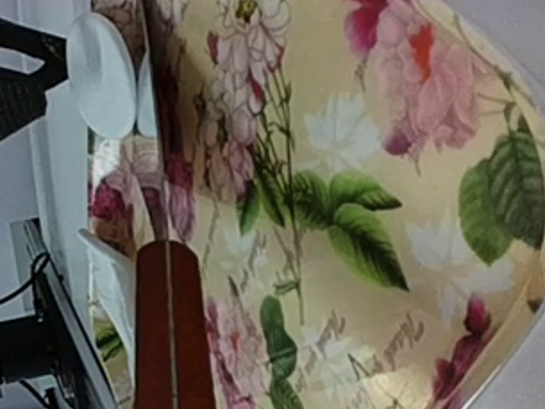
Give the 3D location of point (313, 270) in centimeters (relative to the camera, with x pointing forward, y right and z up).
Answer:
(14.3, 1.0, -1.5)

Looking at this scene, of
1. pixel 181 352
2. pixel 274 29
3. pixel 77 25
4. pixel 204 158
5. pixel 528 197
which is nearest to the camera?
pixel 528 197

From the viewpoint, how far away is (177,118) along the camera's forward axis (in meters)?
0.20

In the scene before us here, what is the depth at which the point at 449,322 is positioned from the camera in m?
0.10

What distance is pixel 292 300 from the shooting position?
0.15m

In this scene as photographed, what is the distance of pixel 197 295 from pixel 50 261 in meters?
0.56

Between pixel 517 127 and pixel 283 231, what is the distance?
0.251 feet

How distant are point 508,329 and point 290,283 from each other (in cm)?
8.4

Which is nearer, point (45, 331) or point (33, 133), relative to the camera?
point (45, 331)

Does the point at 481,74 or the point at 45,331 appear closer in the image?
the point at 481,74

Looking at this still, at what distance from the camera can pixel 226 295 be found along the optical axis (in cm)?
19.0

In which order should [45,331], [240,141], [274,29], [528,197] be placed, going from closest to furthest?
[528,197], [274,29], [240,141], [45,331]

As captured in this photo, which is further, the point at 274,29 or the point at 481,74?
the point at 274,29

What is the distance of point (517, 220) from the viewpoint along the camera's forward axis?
89mm

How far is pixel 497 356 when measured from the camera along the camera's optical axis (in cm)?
7.8

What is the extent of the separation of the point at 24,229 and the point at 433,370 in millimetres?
679

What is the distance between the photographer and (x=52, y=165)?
0.53m

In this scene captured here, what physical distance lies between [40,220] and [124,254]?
46.8cm

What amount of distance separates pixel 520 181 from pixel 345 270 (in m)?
0.05

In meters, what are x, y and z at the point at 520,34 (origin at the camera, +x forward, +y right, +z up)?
(0.085, 0.037, 0.025)

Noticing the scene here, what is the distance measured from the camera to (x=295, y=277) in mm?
151

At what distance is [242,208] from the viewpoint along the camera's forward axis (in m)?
0.17

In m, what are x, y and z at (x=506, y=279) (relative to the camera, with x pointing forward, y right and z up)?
(0.092, 0.037, -0.011)
